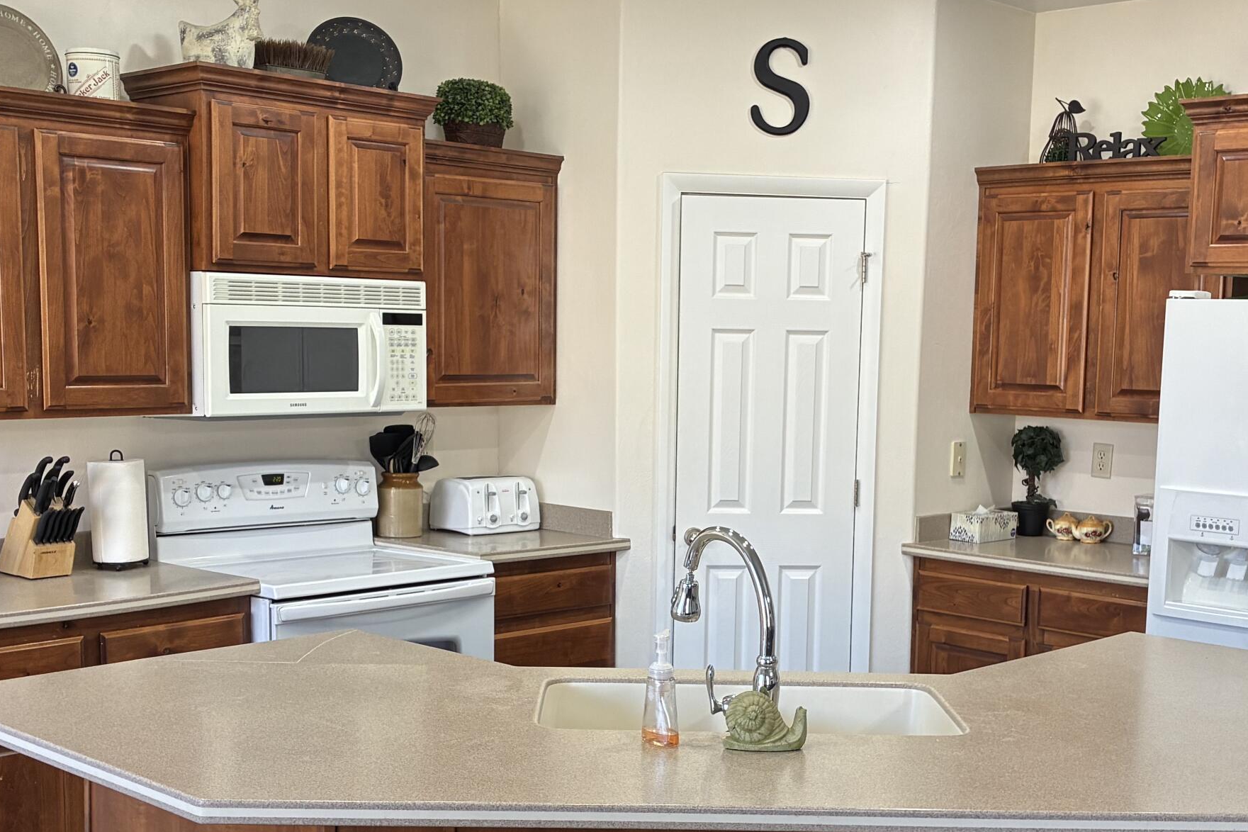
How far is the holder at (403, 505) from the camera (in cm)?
528.7
